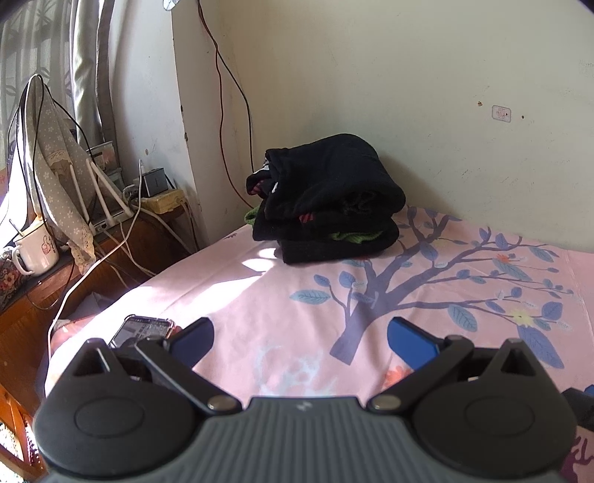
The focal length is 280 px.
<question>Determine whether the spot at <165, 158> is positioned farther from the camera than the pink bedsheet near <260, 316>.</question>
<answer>Yes</answer>
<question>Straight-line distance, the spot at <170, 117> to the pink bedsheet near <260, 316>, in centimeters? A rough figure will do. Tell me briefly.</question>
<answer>The 3D distance between the spot at <170, 117> and the pink bedsheet near <260, 316> comes to 69 centimeters.</answer>
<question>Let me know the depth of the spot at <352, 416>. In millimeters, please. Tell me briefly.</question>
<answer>Looking through the camera, the spot at <352, 416> is about 55 millimeters away.</answer>
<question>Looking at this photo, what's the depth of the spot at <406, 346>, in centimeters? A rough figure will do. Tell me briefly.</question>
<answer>In camera coordinates, the spot at <406, 346> has a depth of 12 centimeters.</answer>
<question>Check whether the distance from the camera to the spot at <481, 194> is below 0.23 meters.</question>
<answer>No</answer>
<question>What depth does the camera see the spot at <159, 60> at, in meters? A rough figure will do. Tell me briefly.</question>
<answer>The camera sees the spot at <159, 60> at a depth of 0.59 meters.</answer>
